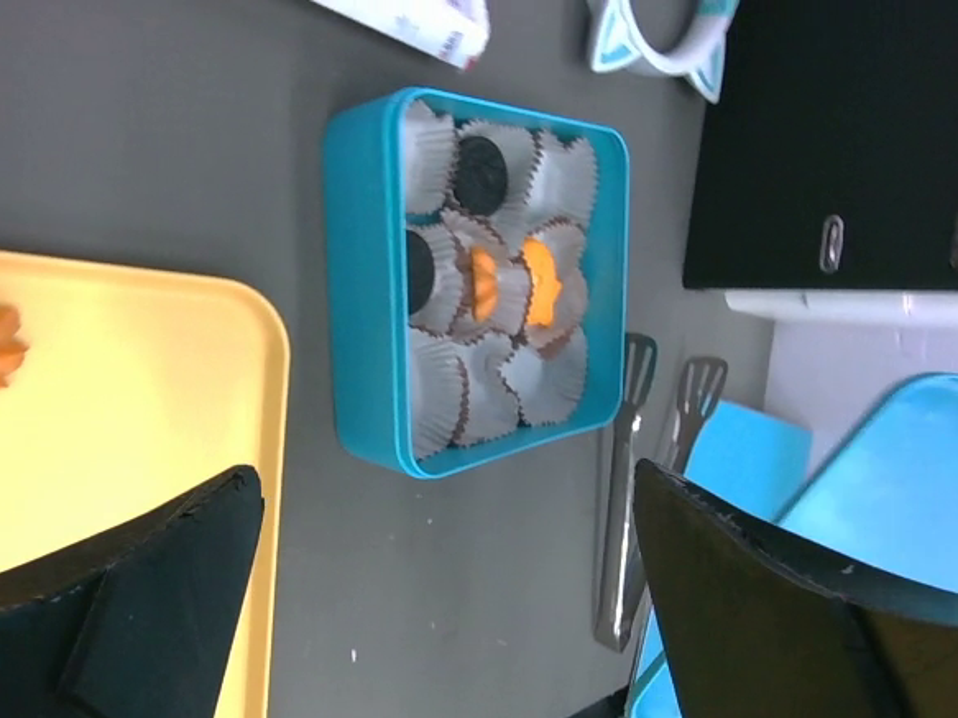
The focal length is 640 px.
**Question:** how far is the hand from the yellow tray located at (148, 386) at the finger tips
Reply in plain English.
**Answer:** The yellow tray is located 17.8cm from the end effector's fingertips.

**Question:** What's the horizontal offset of the black cookie located at (482, 179) from the tool tip in this view? Reply in plain English.
**Answer:** Measured left/right from the fingertips, the black cookie located at (482, 179) sits 2.0cm right.

**Question:** how much further forward from the jaw tips to the black cookie located at (482, 179)
Reply in plain English.
**Answer:** Along the gripper's pointing direction, the black cookie located at (482, 179) lies ahead of the fingertips by 25.1cm.

